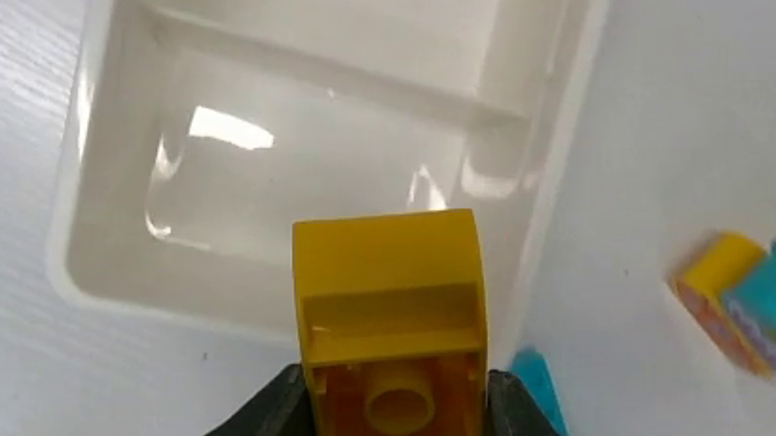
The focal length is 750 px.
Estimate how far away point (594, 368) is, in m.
0.346
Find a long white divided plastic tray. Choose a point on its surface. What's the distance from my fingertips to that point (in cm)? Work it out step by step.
Where the fingertips would meet: pixel (383, 389), depth ~ 14.9 cm
Long white divided plastic tray: pixel (334, 29), depth ~ 30.0 cm
Ahead = object depth - fingertip depth = 30.0 - 14.9 = 15.1 cm
Right of the fingertips ~ -2.6 cm
Down from the fingertips ~ -12.8 cm
Distance = sqrt(ahead**2 + right**2 + down**2) = sqrt(15.1**2 + (-2.6)**2 + (-12.8)**2) = 20.0 cm
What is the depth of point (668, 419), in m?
0.358
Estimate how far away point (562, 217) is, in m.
0.332
